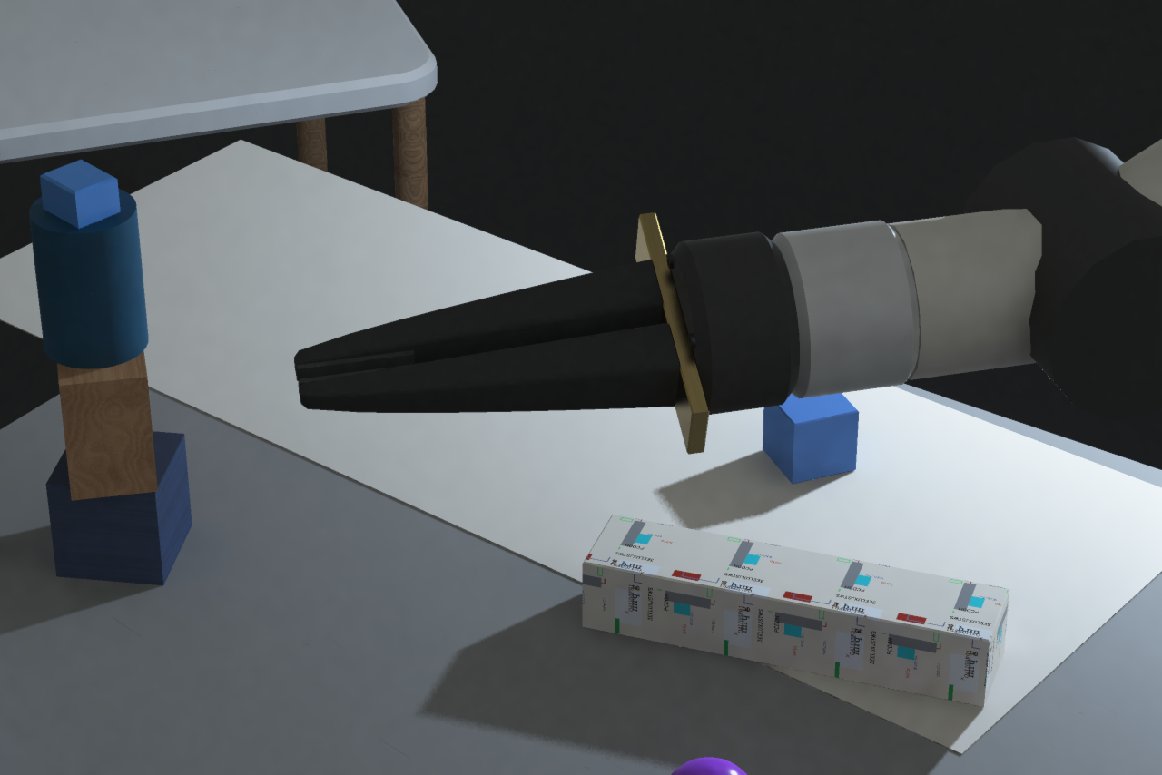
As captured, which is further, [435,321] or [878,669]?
[878,669]

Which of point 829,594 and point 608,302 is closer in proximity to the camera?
point 608,302

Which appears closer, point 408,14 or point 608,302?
point 608,302

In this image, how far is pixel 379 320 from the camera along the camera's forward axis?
64.28 inches

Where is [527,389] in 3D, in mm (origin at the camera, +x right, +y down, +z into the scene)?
(-18, 1, 959)

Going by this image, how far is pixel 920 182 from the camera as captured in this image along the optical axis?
3234mm

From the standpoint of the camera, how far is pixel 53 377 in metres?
2.874

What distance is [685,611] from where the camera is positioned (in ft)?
4.441

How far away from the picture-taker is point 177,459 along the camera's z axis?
1420 mm

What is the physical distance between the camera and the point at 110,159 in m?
3.288

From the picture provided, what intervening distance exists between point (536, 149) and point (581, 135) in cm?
6.2

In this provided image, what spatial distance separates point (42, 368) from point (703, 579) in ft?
5.427

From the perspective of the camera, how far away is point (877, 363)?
971mm

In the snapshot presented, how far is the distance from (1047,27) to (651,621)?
7.758ft

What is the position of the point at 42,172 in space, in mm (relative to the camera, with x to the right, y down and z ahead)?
(-604, -241, 3259)

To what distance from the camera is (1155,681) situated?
1.344 m

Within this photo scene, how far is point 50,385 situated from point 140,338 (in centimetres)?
152.7
